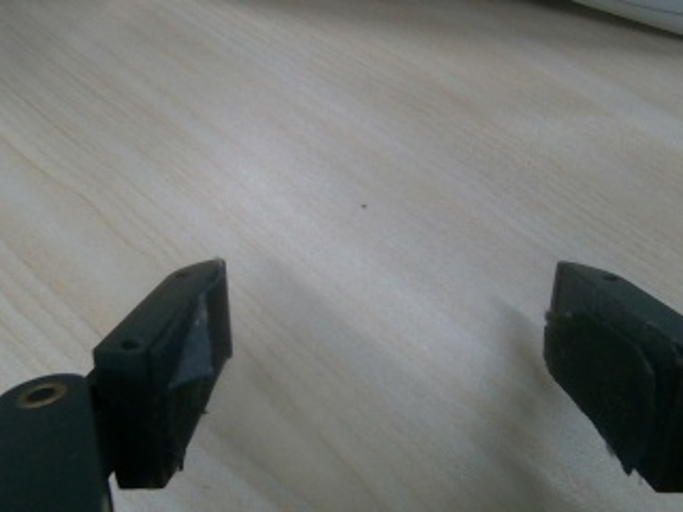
Q: What's the distance from my viewpoint to point <193, 48> (m)?
A: 0.156 metres.
Q: If I drew a straight line from point <252, 348> to point <462, 180>, how long would it be (m)?
A: 0.075 metres.
Q: is the camera less than 0.05 metres away from point <504, 229>
(Y/N)
A: N.
